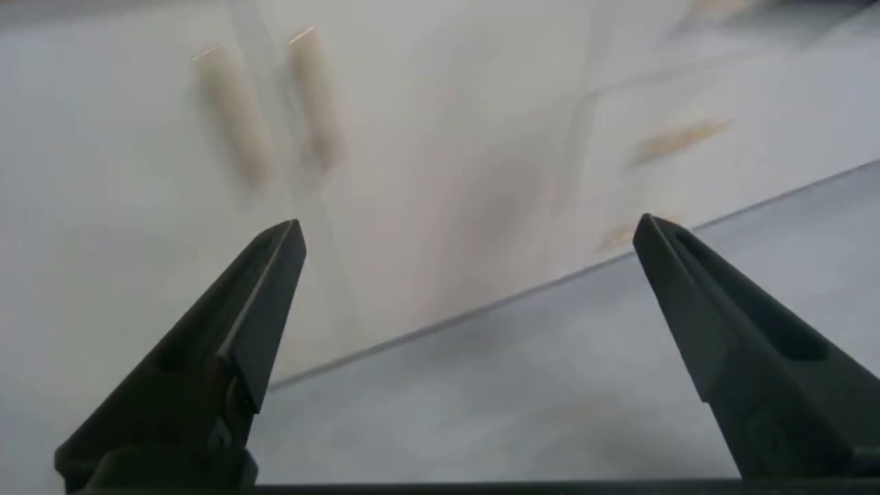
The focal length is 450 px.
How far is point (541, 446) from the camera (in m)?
0.828
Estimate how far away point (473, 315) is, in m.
1.025
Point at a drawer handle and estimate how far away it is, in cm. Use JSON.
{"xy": [307, 59], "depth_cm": 42.8}
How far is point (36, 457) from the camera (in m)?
0.583
